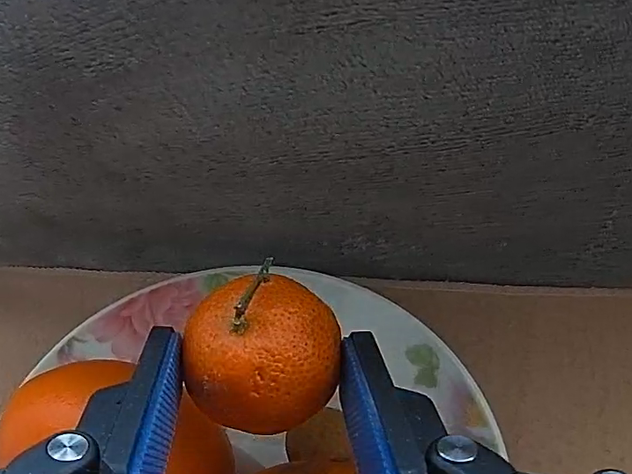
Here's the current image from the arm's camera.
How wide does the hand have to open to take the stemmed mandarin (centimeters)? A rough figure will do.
4 cm
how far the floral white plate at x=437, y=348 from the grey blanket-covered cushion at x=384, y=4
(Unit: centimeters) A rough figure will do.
10 cm
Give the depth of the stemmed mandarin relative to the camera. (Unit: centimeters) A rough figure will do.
11 cm
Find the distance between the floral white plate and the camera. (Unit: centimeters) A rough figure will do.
15 cm
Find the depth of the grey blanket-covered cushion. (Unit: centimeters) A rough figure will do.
11 cm
